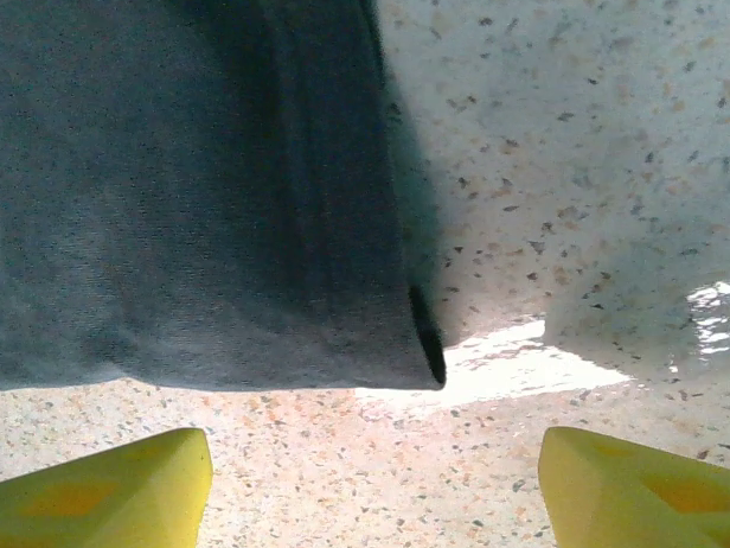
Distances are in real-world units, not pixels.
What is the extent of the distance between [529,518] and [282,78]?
0.437ft

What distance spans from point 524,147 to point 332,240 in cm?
4.6

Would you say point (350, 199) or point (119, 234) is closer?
point (350, 199)

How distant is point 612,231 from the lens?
95 mm

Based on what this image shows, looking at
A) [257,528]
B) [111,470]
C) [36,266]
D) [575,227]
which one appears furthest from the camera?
[257,528]

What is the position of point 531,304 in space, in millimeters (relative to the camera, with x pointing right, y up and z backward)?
(39, -7, -107)

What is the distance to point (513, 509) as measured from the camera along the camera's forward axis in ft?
0.43

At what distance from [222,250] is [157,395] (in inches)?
3.35

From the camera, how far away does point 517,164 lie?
0.318 feet

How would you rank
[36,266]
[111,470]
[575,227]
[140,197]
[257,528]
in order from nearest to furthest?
[111,470], [575,227], [140,197], [36,266], [257,528]

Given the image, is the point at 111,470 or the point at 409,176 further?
the point at 409,176

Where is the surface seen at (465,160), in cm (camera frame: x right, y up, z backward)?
(2.2, 2.4, -10.0)

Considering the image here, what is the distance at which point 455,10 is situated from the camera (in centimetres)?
9.0

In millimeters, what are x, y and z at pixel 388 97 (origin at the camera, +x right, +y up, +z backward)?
(5, 38, -101)

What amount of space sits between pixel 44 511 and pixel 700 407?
0.416ft

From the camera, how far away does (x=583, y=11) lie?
8.3cm

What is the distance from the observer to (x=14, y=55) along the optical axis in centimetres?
12.1

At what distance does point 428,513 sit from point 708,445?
79 mm

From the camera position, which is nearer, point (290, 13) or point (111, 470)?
point (111, 470)

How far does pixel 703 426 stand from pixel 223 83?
0.437ft

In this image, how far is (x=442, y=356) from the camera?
0.12 m

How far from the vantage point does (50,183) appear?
5.14 inches

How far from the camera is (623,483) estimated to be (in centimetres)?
6.6
